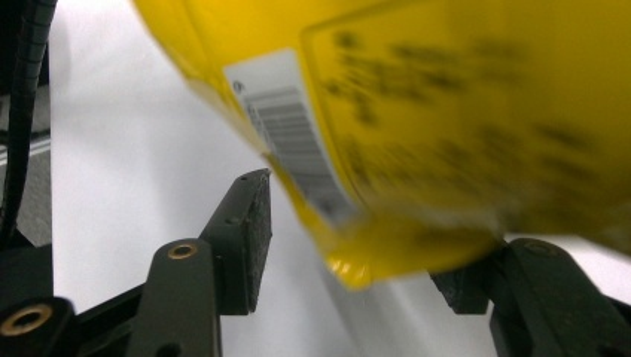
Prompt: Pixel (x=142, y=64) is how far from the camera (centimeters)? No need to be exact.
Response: Around 22 centimeters.

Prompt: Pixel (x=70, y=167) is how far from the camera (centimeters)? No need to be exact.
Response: Around 17 centimeters.

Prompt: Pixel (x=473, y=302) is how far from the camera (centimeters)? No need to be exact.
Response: Around 8 centimeters.

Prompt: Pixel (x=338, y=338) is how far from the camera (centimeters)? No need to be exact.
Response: Around 12 centimeters.

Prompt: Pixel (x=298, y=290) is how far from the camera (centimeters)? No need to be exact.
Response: Around 13 centimeters.

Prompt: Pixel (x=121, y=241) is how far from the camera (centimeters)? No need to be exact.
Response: Around 15 centimeters.

